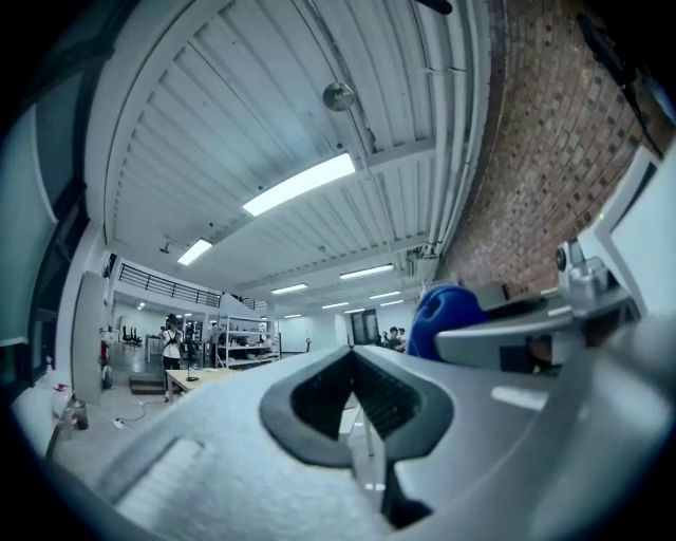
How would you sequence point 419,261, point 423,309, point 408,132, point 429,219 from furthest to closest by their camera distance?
point 419,261 → point 429,219 → point 408,132 → point 423,309

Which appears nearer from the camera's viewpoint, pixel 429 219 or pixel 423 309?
pixel 423 309

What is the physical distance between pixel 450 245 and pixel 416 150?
6.285 ft

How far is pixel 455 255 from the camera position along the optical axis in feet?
7.587

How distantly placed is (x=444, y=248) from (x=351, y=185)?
2256mm

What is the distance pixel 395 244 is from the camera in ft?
9.541

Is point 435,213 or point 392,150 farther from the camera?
point 435,213

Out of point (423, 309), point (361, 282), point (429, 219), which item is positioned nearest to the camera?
point (423, 309)

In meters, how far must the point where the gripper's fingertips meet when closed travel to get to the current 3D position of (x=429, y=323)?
0.066

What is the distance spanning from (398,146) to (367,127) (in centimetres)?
36.6

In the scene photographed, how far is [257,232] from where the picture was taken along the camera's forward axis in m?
2.243

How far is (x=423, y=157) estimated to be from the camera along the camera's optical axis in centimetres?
119.9

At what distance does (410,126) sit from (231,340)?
5.319 meters

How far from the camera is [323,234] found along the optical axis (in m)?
2.514

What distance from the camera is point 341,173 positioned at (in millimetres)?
1165

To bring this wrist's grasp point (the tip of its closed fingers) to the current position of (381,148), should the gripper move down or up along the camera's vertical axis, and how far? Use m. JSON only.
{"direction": "up", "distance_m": 1.200}

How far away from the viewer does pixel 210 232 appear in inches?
79.94

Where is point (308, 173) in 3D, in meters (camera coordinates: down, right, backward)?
(-0.745, -0.274, -1.134)

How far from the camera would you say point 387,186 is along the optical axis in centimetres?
173.3

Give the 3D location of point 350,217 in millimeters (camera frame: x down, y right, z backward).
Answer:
(-720, 96, -2195)

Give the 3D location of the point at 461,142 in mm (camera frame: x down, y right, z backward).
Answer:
(-962, 900, -849)

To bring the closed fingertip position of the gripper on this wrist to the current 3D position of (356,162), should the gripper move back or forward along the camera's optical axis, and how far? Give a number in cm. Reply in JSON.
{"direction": "forward", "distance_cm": 126.0}

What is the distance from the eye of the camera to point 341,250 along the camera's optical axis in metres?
3.097

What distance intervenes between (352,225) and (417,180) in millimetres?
1126

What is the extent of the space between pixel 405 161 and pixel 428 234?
1822 mm

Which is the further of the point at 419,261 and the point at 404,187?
the point at 419,261

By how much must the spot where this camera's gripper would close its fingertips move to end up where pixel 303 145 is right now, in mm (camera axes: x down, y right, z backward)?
(-1148, -364, -1076)
